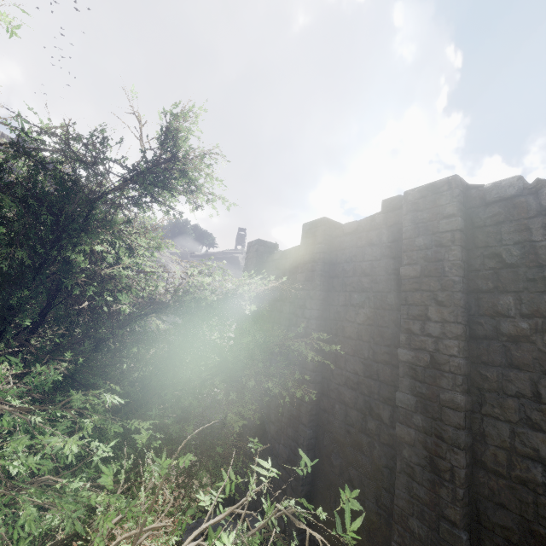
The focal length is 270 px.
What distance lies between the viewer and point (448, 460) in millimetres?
5242

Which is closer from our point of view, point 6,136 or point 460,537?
point 460,537

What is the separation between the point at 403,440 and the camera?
5.97 meters

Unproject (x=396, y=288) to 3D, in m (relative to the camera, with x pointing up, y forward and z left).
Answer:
(-0.42, 7.29, -3.29)

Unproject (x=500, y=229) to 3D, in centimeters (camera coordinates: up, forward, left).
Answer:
(90, 559, -466)

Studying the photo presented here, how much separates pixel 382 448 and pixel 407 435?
1.18m

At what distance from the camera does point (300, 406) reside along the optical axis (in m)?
8.91

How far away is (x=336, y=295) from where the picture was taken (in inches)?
357

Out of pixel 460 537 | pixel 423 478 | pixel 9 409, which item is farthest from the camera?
pixel 423 478

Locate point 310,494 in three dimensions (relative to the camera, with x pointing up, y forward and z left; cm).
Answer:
(-677, 835, -116)

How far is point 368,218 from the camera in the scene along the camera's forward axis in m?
8.52

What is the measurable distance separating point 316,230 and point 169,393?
7639mm

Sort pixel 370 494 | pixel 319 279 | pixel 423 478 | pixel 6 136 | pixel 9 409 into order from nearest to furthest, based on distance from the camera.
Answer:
pixel 9 409 → pixel 423 478 → pixel 370 494 → pixel 319 279 → pixel 6 136

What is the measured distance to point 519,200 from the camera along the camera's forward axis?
5414 mm

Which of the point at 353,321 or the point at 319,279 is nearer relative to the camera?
the point at 353,321

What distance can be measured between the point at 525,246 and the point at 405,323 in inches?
106

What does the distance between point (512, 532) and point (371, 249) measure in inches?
250

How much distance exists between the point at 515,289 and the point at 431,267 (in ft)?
4.94

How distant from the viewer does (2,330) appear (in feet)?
11.4

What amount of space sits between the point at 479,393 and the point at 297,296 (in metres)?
5.97

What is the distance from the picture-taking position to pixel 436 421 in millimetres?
5543

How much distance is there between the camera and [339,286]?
902 cm

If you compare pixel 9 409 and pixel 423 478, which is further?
pixel 423 478
